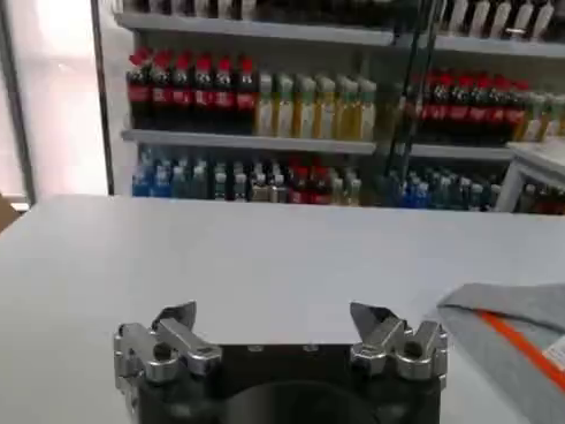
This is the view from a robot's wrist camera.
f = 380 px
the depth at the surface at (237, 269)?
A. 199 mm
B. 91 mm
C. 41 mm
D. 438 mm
D
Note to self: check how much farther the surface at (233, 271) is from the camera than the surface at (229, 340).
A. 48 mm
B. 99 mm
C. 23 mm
B
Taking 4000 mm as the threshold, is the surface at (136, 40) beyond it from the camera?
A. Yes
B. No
B
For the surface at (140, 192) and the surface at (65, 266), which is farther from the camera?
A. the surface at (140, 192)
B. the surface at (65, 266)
A
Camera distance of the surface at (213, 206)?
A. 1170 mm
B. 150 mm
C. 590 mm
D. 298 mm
C
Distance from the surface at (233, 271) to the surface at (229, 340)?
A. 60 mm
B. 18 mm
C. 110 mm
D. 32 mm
C
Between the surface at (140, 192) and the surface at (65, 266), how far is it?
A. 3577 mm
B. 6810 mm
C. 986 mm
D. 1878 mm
C
